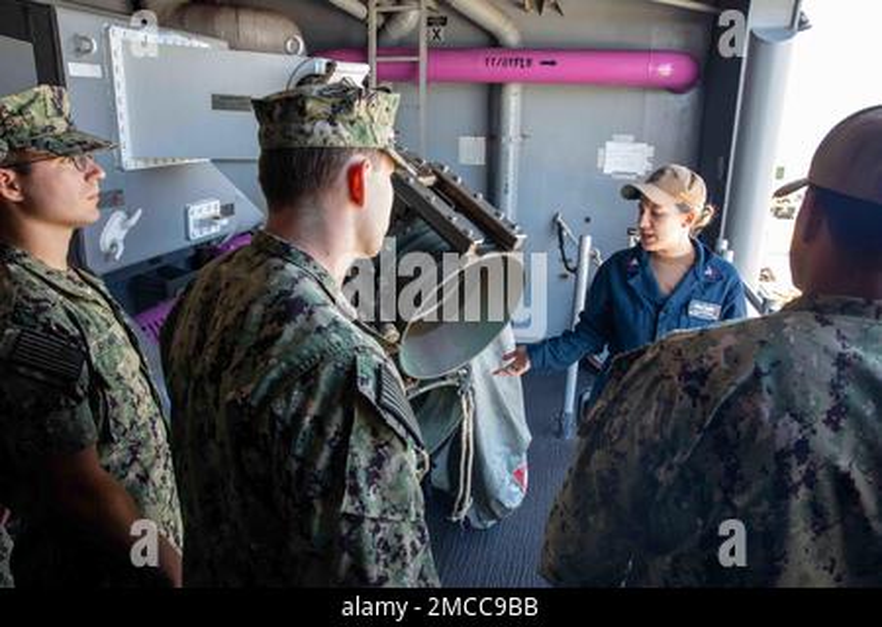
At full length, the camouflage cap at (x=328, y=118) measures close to 0.8 feet.
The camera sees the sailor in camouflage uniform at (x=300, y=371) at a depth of 4.7 feet.
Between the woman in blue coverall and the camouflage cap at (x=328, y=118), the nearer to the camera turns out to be the camouflage cap.
